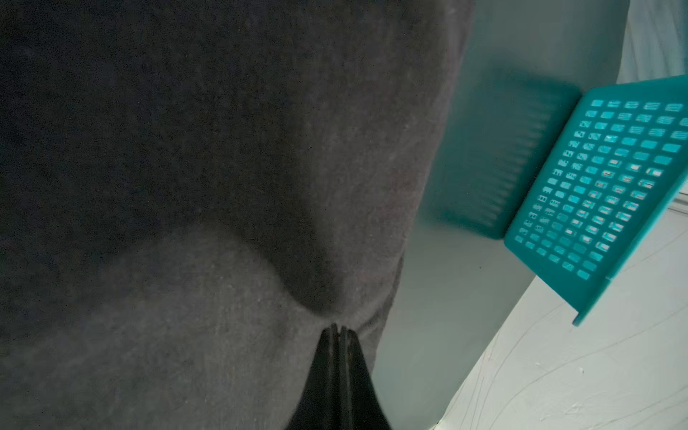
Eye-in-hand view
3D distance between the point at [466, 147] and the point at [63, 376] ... 22.3cm.
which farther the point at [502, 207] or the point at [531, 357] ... The point at [531, 357].
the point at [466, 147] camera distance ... 17.9cm.
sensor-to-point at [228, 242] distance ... 8.7cm.
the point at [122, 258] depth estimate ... 7.0cm.
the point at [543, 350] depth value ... 56.7cm.
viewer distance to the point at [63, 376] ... 7.0cm.
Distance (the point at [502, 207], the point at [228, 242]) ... 28.8cm.
